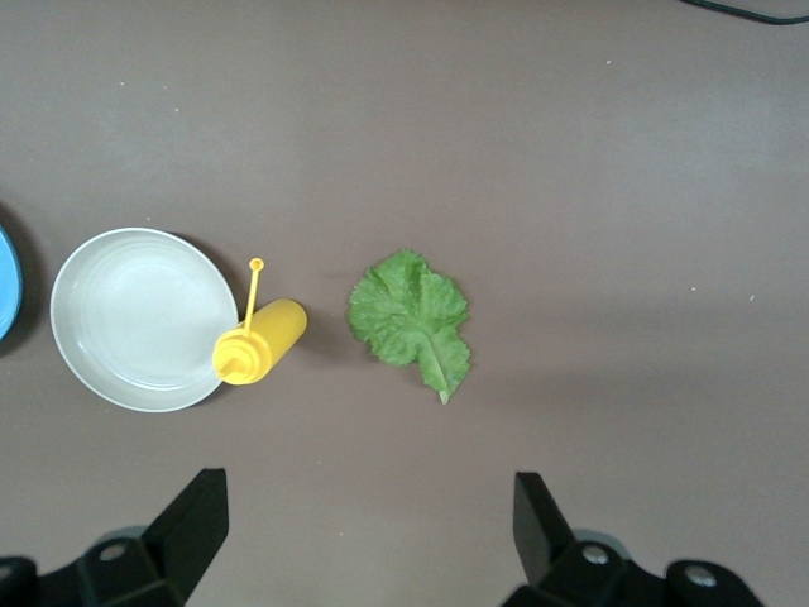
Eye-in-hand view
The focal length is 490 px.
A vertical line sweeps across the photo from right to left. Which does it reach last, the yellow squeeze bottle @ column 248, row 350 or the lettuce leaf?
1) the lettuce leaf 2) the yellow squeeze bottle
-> 2
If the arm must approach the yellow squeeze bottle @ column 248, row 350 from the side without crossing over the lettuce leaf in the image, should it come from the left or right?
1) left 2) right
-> 1
